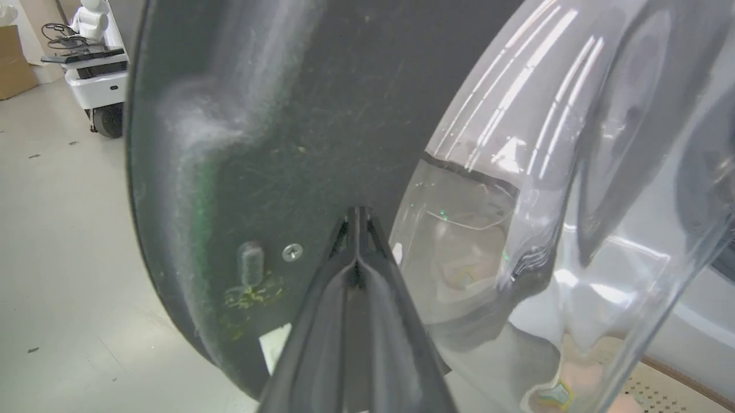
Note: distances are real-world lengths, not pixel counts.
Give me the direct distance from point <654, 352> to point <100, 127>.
117.1cm
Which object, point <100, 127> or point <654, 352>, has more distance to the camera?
Point <100, 127>
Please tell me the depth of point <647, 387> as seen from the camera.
41.8cm
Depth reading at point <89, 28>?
54.7cm
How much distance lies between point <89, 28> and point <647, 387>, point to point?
123.7cm
